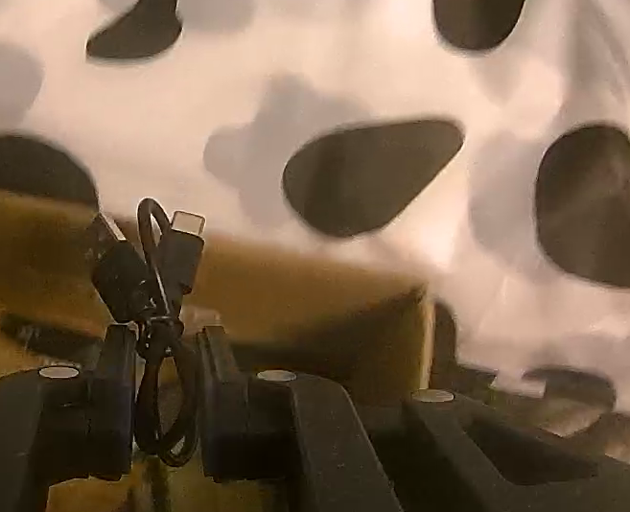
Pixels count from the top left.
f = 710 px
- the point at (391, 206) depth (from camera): 0.268 m
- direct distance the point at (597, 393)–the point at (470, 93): 0.148 m
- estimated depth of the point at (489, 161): 0.265 m
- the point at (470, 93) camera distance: 0.265 m
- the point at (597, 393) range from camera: 0.307 m
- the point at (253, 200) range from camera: 0.270 m
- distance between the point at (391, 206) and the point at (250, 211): 0.053 m
